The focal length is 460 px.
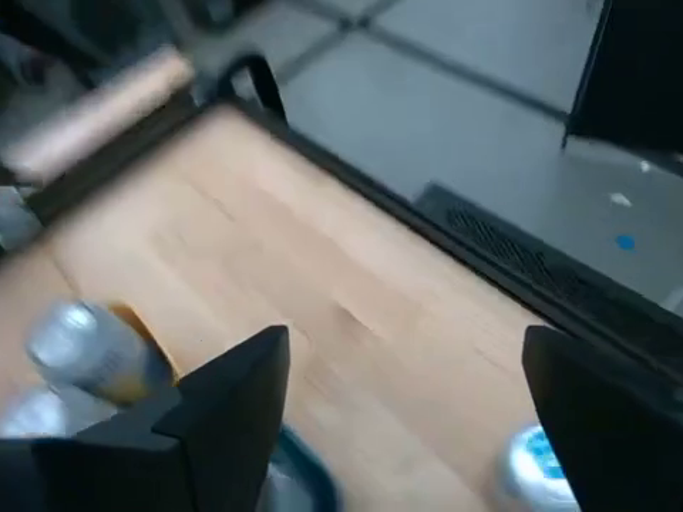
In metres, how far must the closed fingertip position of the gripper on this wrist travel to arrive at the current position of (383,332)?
0.335

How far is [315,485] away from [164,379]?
0.186m

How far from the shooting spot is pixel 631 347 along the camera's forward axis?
1.230 feet

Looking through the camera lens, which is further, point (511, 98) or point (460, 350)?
point (511, 98)

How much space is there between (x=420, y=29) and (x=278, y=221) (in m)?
1.905

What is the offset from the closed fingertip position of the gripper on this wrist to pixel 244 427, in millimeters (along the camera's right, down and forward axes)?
(-32, 9, -31)

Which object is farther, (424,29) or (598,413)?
(424,29)

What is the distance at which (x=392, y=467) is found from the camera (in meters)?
0.374

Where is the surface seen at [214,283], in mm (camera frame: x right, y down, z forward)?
(-136, 30, 502)

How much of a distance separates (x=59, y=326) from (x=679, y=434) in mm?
390

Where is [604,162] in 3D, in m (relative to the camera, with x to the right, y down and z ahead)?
(0.893, -0.317, 1.519)

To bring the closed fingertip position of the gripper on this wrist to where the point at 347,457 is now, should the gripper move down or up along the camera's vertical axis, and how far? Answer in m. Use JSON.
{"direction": "down", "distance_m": 0.150}

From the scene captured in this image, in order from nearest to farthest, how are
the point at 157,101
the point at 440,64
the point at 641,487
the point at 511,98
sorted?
the point at 641,487
the point at 157,101
the point at 511,98
the point at 440,64

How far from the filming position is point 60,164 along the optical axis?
0.629 metres

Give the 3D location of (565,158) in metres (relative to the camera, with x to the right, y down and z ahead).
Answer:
(0.775, -0.337, 1.554)

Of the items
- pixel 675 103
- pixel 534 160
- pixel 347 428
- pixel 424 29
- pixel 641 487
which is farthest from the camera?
pixel 424 29

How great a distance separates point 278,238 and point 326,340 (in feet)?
0.455

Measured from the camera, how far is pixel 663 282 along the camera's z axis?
1.264 m

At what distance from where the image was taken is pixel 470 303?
0.438 meters

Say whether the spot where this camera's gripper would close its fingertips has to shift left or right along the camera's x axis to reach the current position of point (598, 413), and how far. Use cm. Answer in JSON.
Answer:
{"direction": "right", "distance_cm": 2.7}

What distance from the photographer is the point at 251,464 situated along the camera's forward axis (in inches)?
3.23

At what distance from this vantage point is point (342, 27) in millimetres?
2207

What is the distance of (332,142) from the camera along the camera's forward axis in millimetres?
1786

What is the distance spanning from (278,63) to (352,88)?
1.388ft

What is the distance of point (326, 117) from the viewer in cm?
187.0

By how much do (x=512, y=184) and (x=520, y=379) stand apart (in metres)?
1.273
